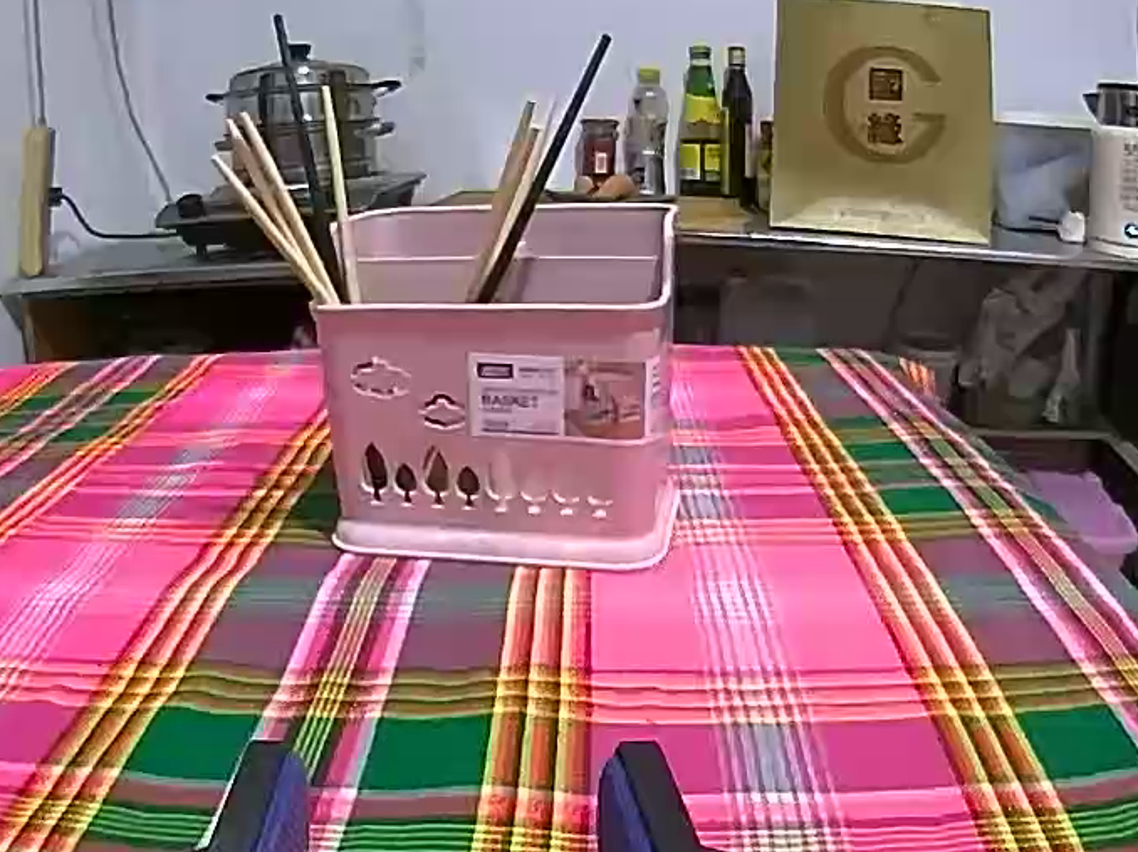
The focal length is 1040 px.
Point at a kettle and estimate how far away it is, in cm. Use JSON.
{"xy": [1137, 195], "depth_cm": 108.4}
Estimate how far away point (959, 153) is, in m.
1.141
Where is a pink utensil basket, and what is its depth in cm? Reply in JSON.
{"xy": [502, 430], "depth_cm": 41.5}
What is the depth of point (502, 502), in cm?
42.9
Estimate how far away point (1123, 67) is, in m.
1.380
